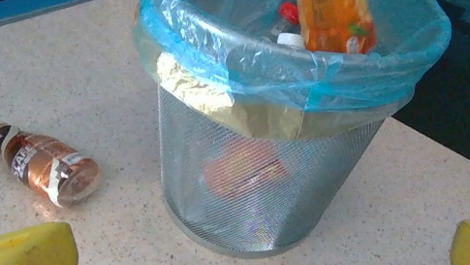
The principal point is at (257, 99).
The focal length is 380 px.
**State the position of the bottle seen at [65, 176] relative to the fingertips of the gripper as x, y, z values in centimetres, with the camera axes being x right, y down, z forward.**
(-19.9, 4.4, 29.6)

